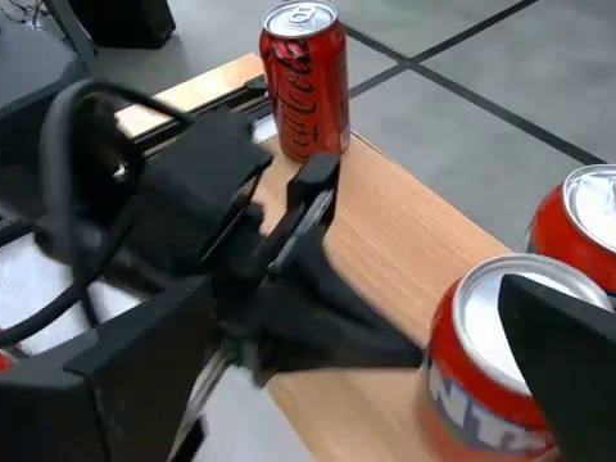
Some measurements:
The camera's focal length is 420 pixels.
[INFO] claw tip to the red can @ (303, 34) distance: 230 millimeters
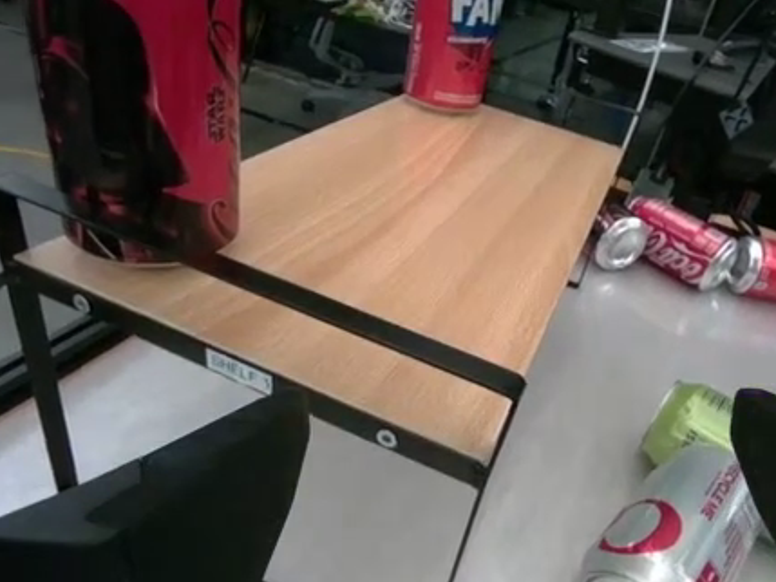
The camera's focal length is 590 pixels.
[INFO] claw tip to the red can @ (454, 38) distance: 409 millimeters
